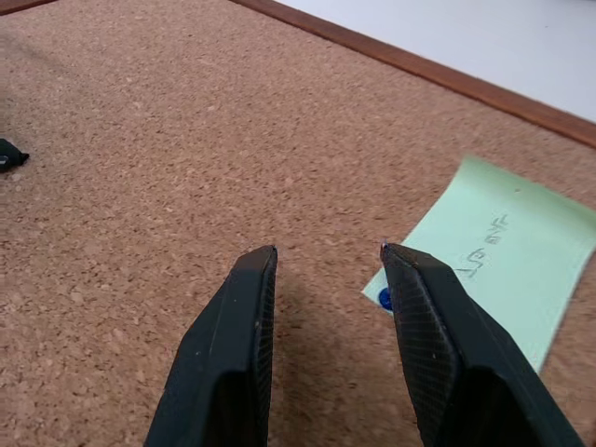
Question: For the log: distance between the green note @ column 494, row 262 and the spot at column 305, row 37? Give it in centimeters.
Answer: Approx. 17.5 centimetres.

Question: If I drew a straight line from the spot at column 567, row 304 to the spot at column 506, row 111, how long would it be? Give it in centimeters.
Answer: Approx. 10.7 centimetres.

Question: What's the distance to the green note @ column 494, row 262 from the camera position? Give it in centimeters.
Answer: Approx. 12.3 centimetres.

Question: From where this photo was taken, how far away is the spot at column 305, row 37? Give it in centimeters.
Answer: Approx. 22.5 centimetres.

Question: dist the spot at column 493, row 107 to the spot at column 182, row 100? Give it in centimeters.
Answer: Approx. 15.6 centimetres.

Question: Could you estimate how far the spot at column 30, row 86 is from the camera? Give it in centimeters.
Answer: Approx. 18.3 centimetres.

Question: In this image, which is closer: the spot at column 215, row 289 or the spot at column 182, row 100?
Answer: The spot at column 215, row 289.

